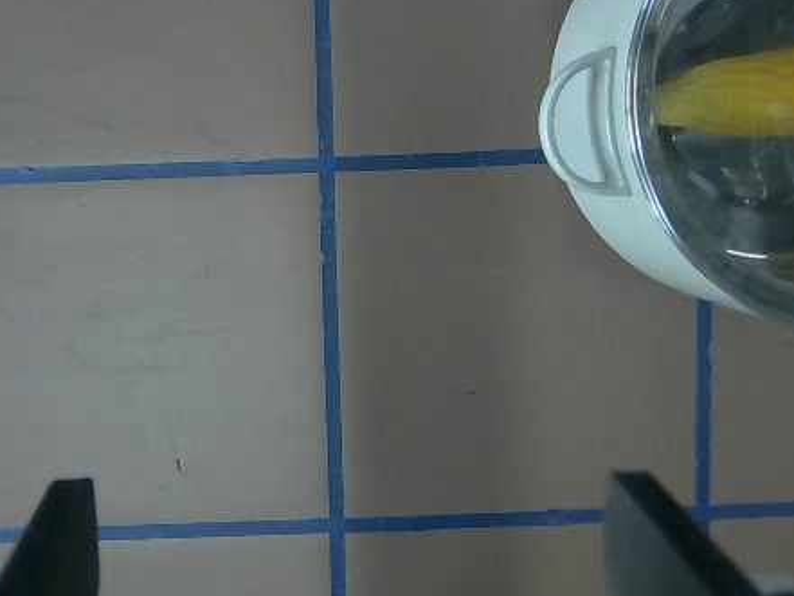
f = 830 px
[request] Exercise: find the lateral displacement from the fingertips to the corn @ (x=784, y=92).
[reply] Best guess: 25.2 centimeters right.
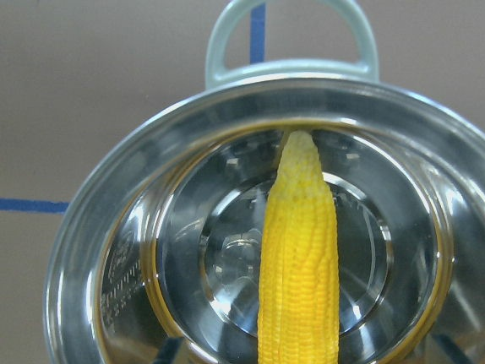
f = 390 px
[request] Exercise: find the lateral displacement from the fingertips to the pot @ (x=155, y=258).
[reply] Best guess: 9.1 centimeters left.
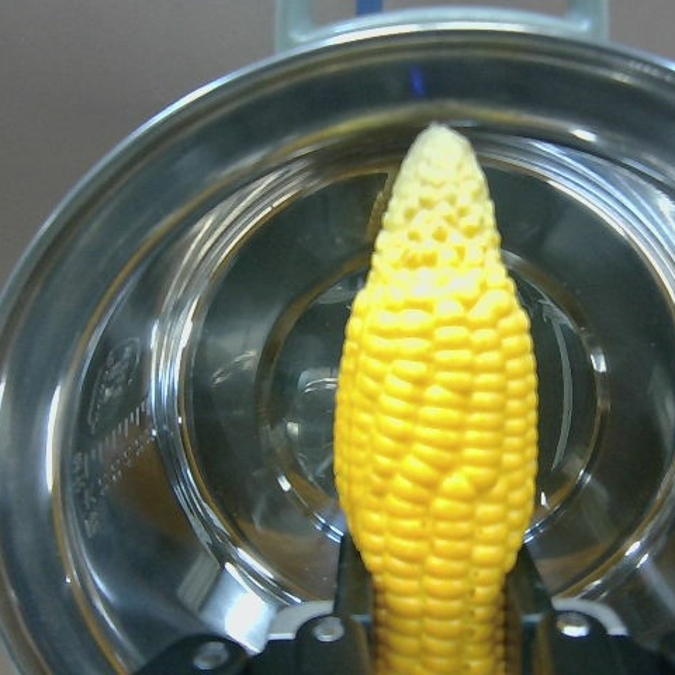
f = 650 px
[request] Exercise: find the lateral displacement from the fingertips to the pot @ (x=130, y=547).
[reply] Best guess: 9.1 centimeters left.
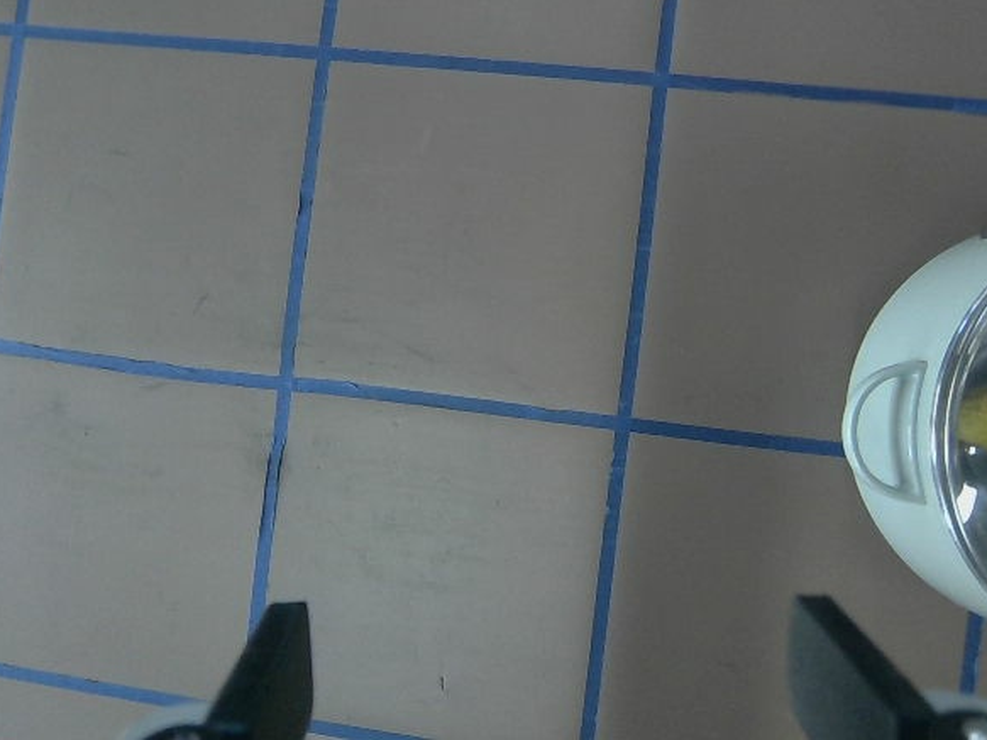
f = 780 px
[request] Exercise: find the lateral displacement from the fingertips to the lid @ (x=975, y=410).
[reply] Best guess: 26.3 centimeters right.
